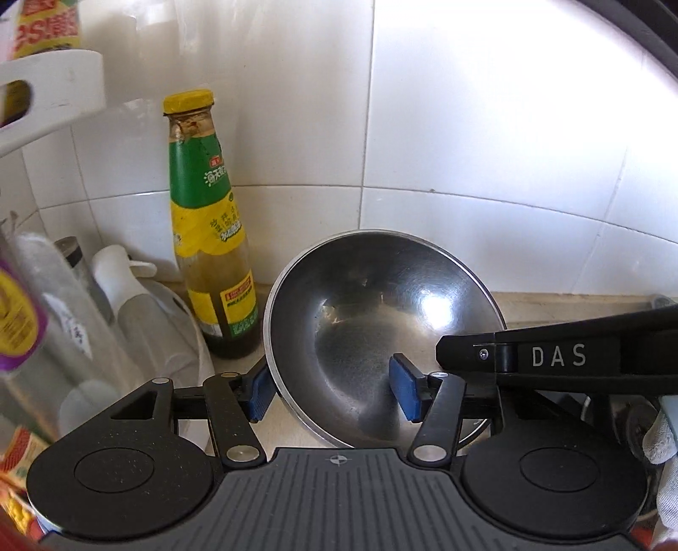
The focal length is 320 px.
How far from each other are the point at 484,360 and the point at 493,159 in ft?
0.801

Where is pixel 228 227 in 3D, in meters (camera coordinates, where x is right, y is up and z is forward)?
(-0.088, 0.047, 0.244)

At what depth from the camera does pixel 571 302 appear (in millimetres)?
372

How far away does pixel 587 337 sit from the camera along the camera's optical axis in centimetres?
6.1

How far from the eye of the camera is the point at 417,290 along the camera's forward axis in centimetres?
16.5

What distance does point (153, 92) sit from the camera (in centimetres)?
22.1

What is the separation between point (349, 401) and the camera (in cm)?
13.9

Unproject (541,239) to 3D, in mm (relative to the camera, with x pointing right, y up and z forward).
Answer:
(246, 56, 325)

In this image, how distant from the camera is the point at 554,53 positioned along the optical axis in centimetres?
18.9

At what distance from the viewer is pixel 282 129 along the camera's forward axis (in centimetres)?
25.8

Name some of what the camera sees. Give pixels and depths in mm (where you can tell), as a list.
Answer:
- sauce bottle (209,237): 236 mm
- white shelf (51,89)

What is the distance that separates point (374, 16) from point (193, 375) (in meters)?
0.339

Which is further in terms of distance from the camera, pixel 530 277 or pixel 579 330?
pixel 530 277

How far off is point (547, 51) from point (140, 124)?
40.2cm

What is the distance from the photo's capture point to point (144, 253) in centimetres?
33.6

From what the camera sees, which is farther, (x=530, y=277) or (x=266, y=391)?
(x=530, y=277)

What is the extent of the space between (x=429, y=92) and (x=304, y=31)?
4.71 inches

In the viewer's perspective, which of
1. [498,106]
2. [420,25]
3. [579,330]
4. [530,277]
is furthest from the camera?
[530,277]
